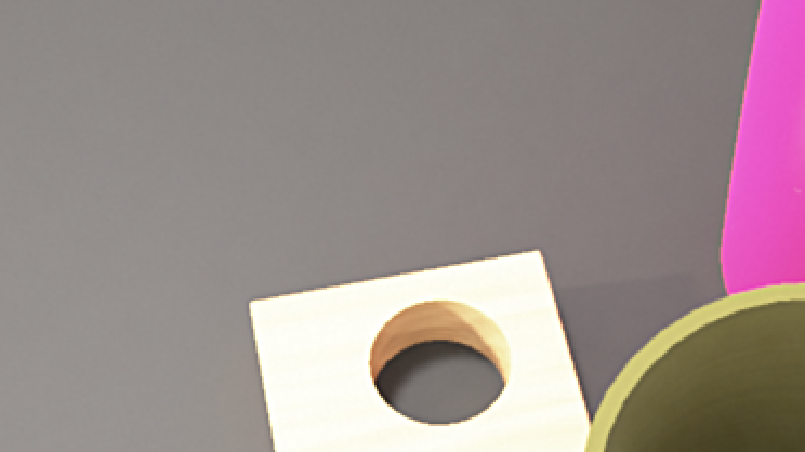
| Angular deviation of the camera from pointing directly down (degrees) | 33 |
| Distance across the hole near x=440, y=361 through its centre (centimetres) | 3 |
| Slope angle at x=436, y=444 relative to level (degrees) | 0 |
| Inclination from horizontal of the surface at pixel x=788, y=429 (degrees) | 84 |
